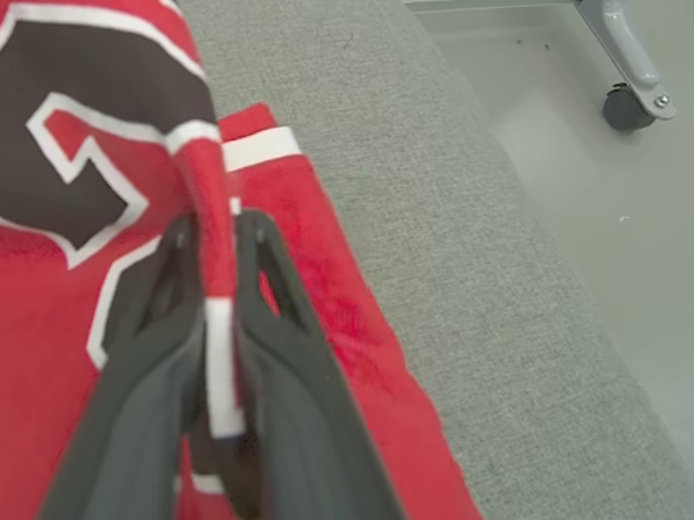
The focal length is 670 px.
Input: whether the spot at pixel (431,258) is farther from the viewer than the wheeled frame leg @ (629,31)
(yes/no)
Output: no
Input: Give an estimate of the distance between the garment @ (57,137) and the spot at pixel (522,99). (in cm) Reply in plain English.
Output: The estimated distance from the spot at pixel (522,99) to the garment @ (57,137) is 93.5 centimeters.
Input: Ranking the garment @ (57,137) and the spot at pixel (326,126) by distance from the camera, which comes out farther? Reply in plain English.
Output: Seen from the camera, of the garment @ (57,137) and the spot at pixel (326,126) the further one is the spot at pixel (326,126).
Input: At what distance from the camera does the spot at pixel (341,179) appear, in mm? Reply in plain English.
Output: The spot at pixel (341,179) sits 331 millimeters from the camera.
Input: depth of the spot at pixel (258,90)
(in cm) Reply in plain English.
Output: The spot at pixel (258,90) lies at roughly 33.9 centimeters from the camera.
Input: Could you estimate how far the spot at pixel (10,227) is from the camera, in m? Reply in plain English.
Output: In camera coordinates, the spot at pixel (10,227) has a depth of 0.122 meters.
